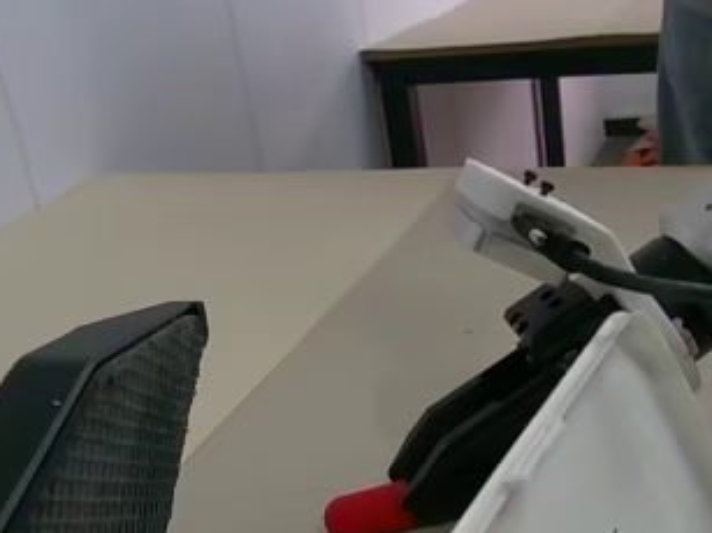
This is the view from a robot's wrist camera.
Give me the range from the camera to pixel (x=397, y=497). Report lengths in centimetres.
Approximately 35.1 centimetres.
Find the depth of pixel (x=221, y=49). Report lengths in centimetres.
Maybe 98.4 centimetres.
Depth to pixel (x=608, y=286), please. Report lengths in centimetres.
29.7 centimetres or so.
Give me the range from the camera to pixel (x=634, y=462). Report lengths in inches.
Pixel (x=634, y=462) sits about 10.1 inches away.
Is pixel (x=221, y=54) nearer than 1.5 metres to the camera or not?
Yes
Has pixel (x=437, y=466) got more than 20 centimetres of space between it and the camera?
Yes
